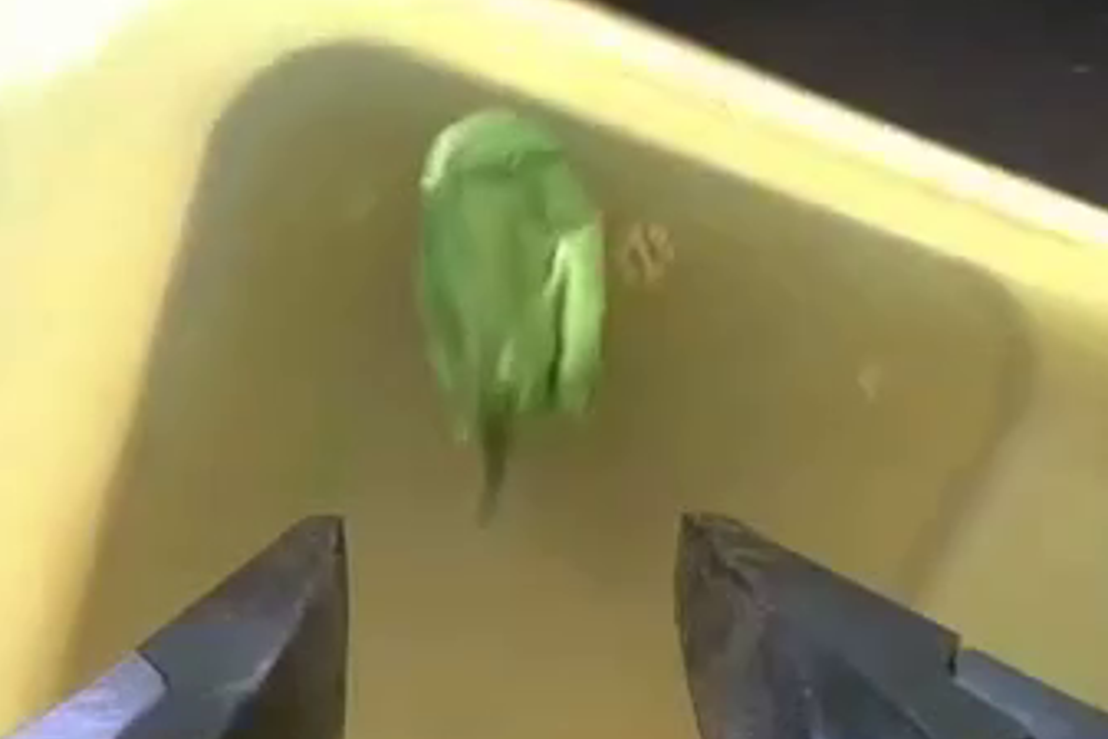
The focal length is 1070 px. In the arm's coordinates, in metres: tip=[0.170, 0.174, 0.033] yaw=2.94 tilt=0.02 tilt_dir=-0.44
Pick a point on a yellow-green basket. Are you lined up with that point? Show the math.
Yellow-green basket: pixel (18, 211)
Going straight down, the gripper lands at: (518, 442)
Gap right in the image: about -0.062 m
Gap up in the image: about 0.029 m
Image right, in the arm's axes = (cos(yaw), sin(yaw)) = (cos(2.94), sin(2.94)) = (-0.980, 0.200)
Image up, in the arm's axes = (-sin(yaw), cos(yaw)) = (-0.200, -0.980)
Move = gap right * image right + gap up * image up = -0.062 * (-0.980, 0.200) + 0.029 * (-0.200, -0.980) = (0.055, -0.041) m
New position = tip + move = (0.170, 0.174) + (0.055, -0.041) = (0.225, 0.133) m
Length of the move = sqrt(0.055^2 + (-0.041)^2) = 0.069 m
Lined up (within 0.02 m)? 0.069 >= 0.02, so no
